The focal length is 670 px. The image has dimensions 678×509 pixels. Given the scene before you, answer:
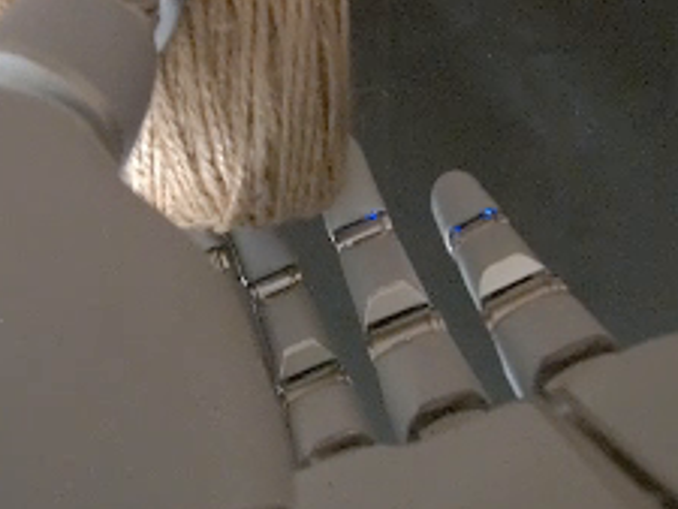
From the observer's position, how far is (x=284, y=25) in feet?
0.403

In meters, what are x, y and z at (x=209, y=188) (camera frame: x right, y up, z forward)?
(-0.026, 0.012, 0.129)

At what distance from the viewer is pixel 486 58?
0.476m

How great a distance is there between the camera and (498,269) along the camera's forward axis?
0.424 feet

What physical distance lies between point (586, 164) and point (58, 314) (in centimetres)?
42.5

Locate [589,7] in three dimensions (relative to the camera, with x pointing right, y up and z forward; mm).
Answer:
(142, 131, 422)

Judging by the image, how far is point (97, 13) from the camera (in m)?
0.087

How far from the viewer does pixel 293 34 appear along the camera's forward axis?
0.123 metres

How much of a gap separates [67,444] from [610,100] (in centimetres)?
42.6

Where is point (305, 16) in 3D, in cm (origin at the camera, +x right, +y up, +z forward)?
(-0.7, 3.9, 12.3)

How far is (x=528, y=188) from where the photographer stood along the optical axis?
1.518ft

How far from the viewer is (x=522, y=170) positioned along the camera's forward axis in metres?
0.464

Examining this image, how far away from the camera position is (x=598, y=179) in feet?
1.409

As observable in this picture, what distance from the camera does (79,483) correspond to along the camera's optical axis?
41mm
